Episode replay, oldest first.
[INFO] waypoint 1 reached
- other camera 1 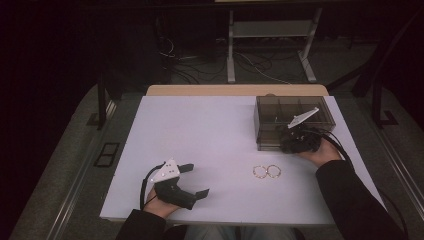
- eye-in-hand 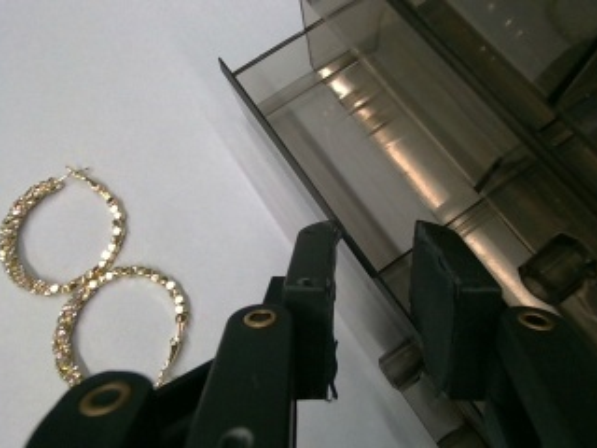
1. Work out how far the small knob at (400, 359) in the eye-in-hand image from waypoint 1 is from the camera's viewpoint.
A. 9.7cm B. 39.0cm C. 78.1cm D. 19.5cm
A. 9.7cm
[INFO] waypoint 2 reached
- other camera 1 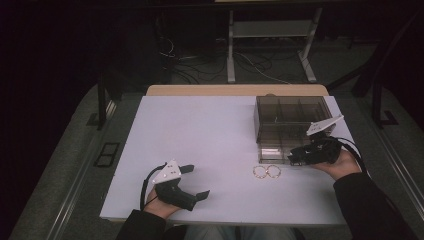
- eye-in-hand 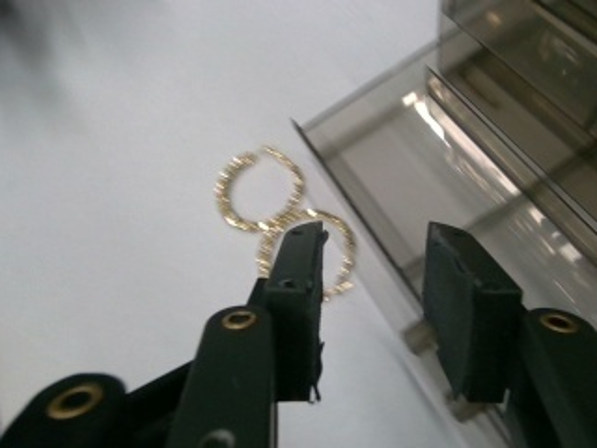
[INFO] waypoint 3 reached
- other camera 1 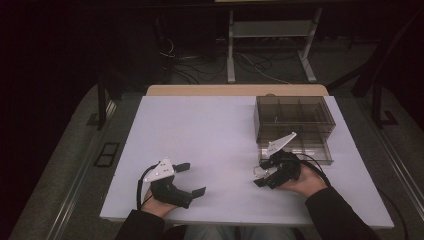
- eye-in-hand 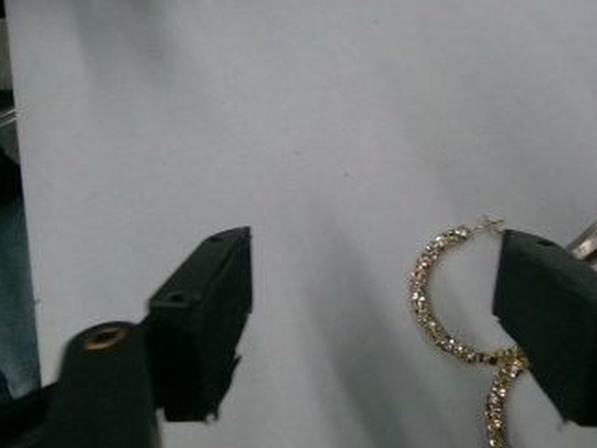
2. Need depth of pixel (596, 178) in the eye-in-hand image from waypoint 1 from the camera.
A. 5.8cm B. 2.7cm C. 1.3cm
A. 5.8cm
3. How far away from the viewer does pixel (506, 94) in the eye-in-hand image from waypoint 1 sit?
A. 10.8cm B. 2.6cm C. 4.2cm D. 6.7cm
D. 6.7cm
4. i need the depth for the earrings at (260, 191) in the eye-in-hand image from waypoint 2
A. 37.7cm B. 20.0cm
B. 20.0cm
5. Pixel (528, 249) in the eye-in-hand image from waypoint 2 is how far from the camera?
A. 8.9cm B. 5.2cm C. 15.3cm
C. 15.3cm
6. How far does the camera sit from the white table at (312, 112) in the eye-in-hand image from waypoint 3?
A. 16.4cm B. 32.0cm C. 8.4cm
A. 16.4cm
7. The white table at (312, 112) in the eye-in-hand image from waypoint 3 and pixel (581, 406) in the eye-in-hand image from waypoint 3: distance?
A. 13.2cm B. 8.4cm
A. 13.2cm
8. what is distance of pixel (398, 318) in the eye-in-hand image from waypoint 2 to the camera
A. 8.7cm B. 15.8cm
B. 15.8cm
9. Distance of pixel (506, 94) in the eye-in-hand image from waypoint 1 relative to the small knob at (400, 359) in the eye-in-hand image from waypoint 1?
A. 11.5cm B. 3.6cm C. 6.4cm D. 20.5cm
C. 6.4cm
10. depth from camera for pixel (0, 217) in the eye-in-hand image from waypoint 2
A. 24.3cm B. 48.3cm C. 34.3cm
A. 24.3cm
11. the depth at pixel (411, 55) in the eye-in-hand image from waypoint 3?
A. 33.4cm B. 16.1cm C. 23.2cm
B. 16.1cm
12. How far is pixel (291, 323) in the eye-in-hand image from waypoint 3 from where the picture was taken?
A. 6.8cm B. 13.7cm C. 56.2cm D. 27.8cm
B. 13.7cm
